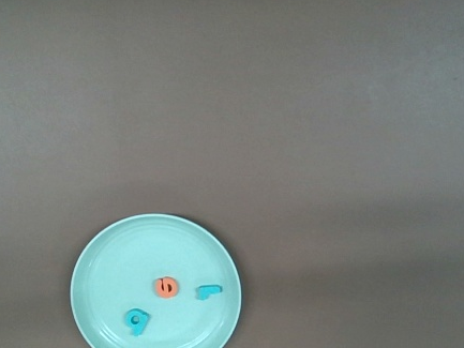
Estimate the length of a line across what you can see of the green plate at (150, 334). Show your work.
True size ≈ 19.8 cm
Opposite edges: (71, 294), (241, 294)
Size in the image = 241 − 71 = 170 px
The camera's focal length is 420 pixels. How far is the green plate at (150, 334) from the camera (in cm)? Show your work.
Distance from the camera = focal length × true size / size in the image = 420 × 19.8 / 170 = 48.9 cm
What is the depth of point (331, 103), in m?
0.454
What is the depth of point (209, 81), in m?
0.455
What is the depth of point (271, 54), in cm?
44.7
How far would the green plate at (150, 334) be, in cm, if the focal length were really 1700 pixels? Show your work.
Distance from the camera = focal length × true size / size in the image = 1700 × 19.8 / 170 = 198.0 cm
